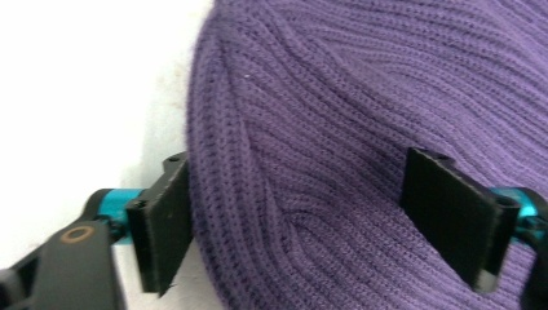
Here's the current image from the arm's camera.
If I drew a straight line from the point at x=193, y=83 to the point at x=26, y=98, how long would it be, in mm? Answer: 57 mm
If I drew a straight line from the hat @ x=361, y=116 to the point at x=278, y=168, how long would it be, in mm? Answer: 31 mm
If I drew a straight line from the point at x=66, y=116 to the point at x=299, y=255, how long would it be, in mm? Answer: 90 mm
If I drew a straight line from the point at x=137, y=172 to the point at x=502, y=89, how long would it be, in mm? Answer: 126 mm
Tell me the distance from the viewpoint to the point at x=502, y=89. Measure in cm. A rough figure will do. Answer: 10 cm
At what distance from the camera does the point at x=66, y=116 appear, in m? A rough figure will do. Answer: 0.09 m
